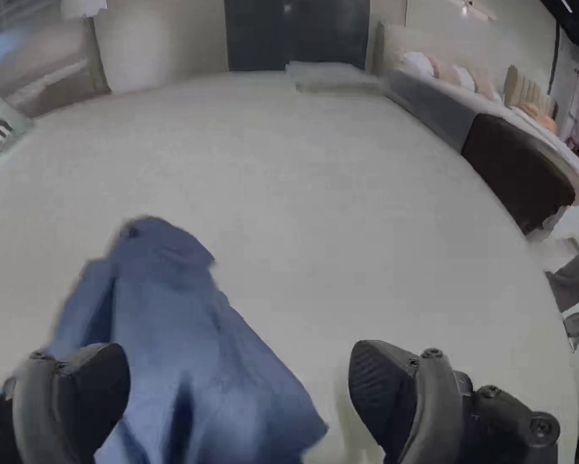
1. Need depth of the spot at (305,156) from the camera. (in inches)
About 14.2 in from the camera.
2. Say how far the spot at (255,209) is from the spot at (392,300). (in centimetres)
They're about 17.3 cm apart.
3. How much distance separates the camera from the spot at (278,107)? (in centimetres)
It's 51.1 cm away.
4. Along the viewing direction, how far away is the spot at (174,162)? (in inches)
13.1 in or so.
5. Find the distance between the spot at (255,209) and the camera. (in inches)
It's roughly 10.7 in from the lens.
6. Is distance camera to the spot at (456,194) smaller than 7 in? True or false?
False
